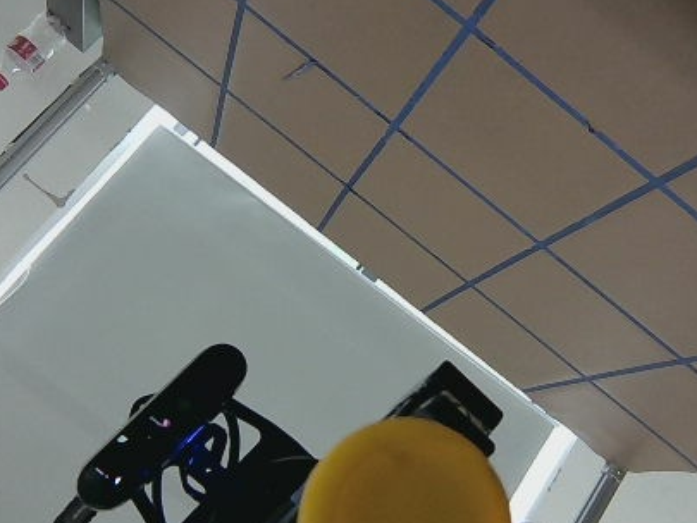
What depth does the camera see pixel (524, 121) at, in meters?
0.837 meters
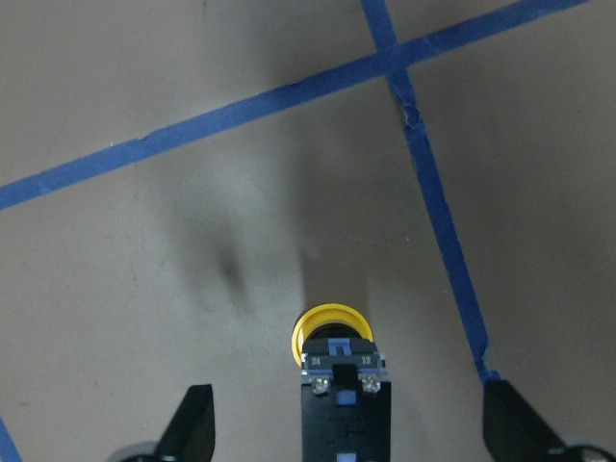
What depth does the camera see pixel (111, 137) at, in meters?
0.206 meters
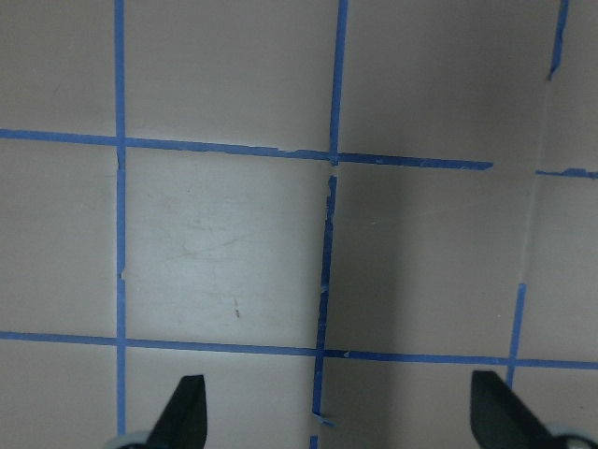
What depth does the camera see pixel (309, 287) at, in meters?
0.521 meters
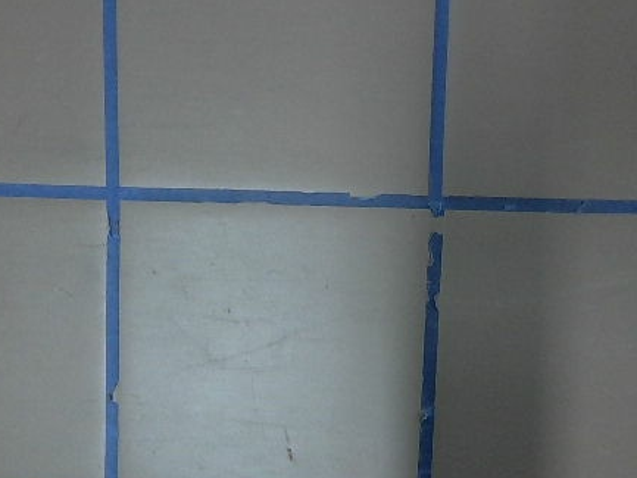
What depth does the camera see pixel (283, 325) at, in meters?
0.513 meters
